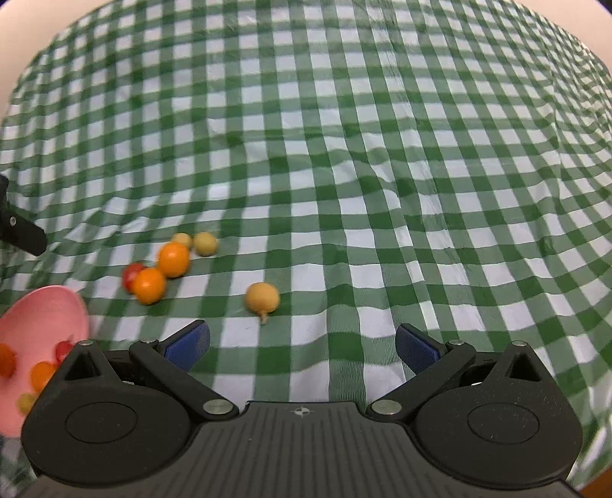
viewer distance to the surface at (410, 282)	26.5 cm
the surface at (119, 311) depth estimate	26.2 cm
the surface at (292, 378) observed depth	20.0 cm
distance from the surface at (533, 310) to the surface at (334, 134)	36.2 cm
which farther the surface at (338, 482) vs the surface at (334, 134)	The surface at (334, 134)
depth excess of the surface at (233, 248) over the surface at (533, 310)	10.9 cm
